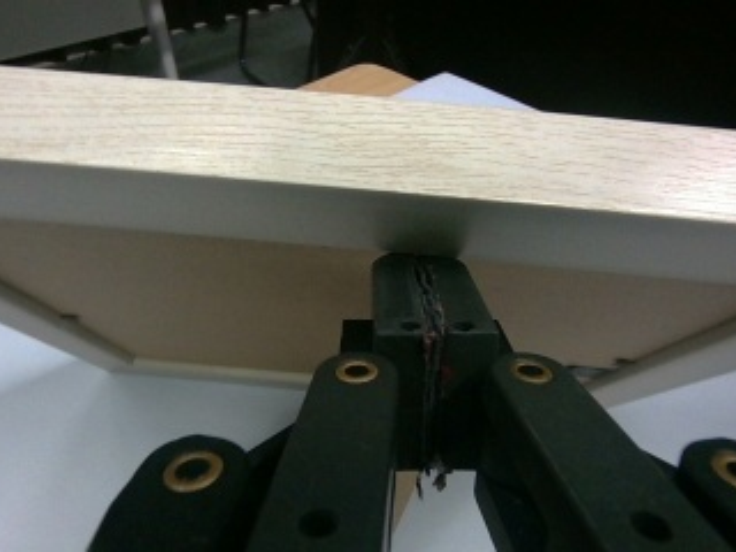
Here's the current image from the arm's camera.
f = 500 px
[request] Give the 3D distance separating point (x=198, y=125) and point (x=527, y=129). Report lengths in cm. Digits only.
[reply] 6
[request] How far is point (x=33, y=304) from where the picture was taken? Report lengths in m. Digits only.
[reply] 0.18
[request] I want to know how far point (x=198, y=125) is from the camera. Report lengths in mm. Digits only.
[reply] 83
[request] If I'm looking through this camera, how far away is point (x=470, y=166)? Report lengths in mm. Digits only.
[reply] 84
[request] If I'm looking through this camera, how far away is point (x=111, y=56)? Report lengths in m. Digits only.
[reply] 1.90
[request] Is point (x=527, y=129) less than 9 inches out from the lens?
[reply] Yes.
